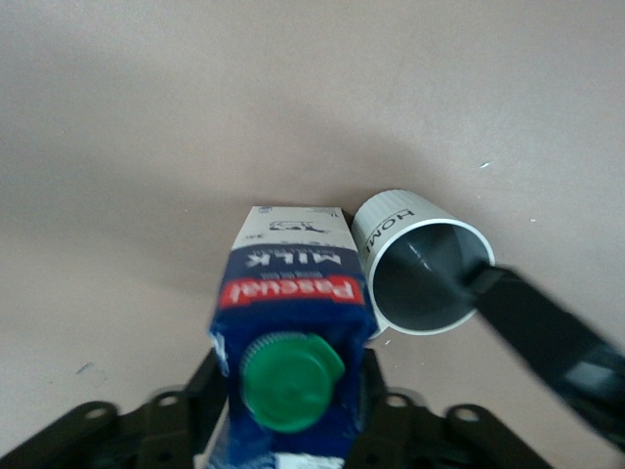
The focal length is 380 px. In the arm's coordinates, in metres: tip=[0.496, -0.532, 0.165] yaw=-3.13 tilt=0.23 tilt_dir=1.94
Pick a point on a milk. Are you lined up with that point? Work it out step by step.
Milk: pixel (290, 293)
Where the gripper would land: (291, 381)
Gap right in the picture ≈ 0.000 m
Gap up in the picture ≈ 0.043 m
Picture right, in the arm's axes = (cos(yaw), sin(yaw)) = (cos(-3.13), sin(-3.13)) = (-1.000, -0.012)
Picture up, in the arm's axes = (-sin(yaw), cos(yaw)) = (0.012, -1.000)
Move = gap right · picture right + gap up · picture up = 0.000 · (-1.000, -0.012) + 0.043 · (0.012, -1.000) = (0.001, -0.043) m
Target = tip + move = (0.496, -0.532) + (0.001, -0.043) = (0.497, -0.575) m
Length of the move = √(0.001² + (-0.043)²) = 0.043 m
Lined up (within 0.02 m)? 0.043 ≥ 0.02, so no
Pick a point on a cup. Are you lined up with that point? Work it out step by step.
Cup: pixel (421, 265)
Where the gripper would land: (291, 381)
Gap right in the picture ≈ 0.097 m
Gap up in the picture ≈ 0.006 m
Picture right, in the arm's axes = (cos(yaw), sin(yaw)) = (cos(-3.13), sin(-3.13)) = (-1.000, -0.012)
Picture up, in the arm's axes = (-sin(yaw), cos(yaw)) = (0.012, -1.000)
Move = gap right · picture right + gap up · picture up = 0.097 · (-1.000, -0.012) + 0.006 · (0.012, -1.000) = (-0.097, -0.007) m
Target = tip + move = (0.496, -0.532) + (-0.097, -0.007) = (0.399, -0.539) m
Length of the move = √((-0.097)² + (-0.007)²) = 0.097 m
Lined up (within 0.02 m)? 0.097 ≥ 0.02, so no
